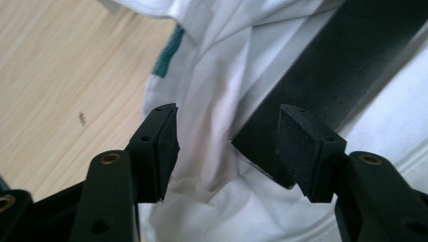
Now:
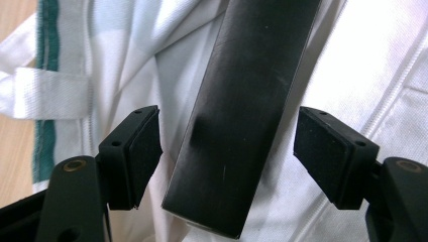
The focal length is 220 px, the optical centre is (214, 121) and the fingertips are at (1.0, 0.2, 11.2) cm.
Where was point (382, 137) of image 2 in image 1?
out of view
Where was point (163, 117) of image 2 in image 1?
[241, 79]
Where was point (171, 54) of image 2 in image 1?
[261, 32]
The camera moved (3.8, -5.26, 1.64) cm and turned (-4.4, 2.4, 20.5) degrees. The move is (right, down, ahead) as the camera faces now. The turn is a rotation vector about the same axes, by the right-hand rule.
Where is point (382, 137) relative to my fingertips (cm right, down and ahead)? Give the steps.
In image 1: out of view, so can't triangulate
Depth by eye ≈ 13.2 cm
Right of the camera = (x - centre x) * depth / focal length = (382 - 214) * 13.2 / 220 = 10.1 cm
Down from the camera = (y - centre y) * depth / focal length = (137 - 121) * 13.2 / 220 = 1.0 cm
From the fingertips = (right, down, depth) - fingertips = (10.1, 1.0, 13.2) - (1.0, 0.2, 11.2) = (9.1, 0.8, 2.0) cm
Between the fingers? no
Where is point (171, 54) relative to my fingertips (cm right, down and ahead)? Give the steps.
In image 1: (261, 32)
Lens distortion: small
With the camera's turn undone = (261, 32) rotated by (4.4, -2.4, -20.5) degrees = (215, 3)
Disparity in y = 3 - 54 = -51 px
Pixels from centre = 3 - 121 = -118 px
Depth = (focal length * move down - pixels from centre * move ahead) / disparity = (220 * (-5.26) - (-118) * 1.64) / (-51) = (-1157.2 - (-193.52)) / (-51) = -963.68 / (-51) = 18.9 cm
Right of the camera = (x - centre x) * depth / focal length = (171 - 214) * 18.9 / 220 = -3.7 cm
Down from the camera = (y - centre y) * depth / focal length = (54 - 121) * 18.9 / 220 = -5.8 cm
From the fingertips = (right, down, depth) - fingertips = (-3.7, -5.8, 18.9) - (1.0, 0.2, 11.2) = (-4.7, -6.0, 7.7) cm
Between the fingers? no
